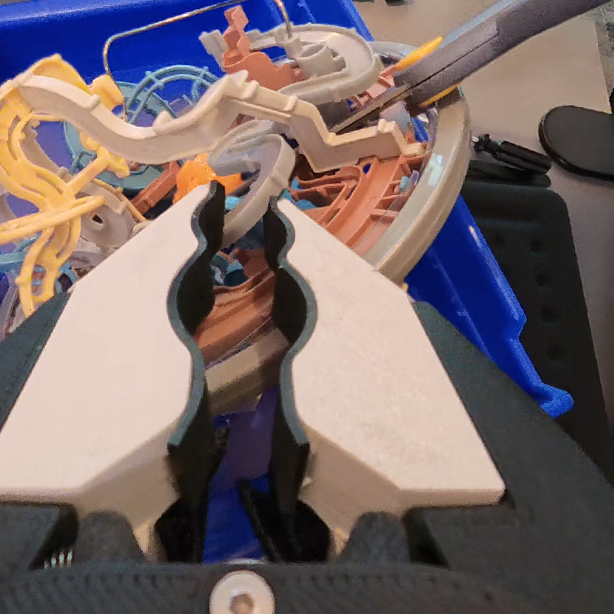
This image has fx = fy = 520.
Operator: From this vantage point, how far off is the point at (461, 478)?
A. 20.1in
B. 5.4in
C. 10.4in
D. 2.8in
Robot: D
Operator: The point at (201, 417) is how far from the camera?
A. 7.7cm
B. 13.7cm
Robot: A
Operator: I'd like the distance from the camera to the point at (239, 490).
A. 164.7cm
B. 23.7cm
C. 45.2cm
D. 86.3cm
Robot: B
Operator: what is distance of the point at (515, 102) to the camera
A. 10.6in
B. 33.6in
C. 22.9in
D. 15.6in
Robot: D
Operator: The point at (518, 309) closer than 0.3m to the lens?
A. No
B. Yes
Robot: B
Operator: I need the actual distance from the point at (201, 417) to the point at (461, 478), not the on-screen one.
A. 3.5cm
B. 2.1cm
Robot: A
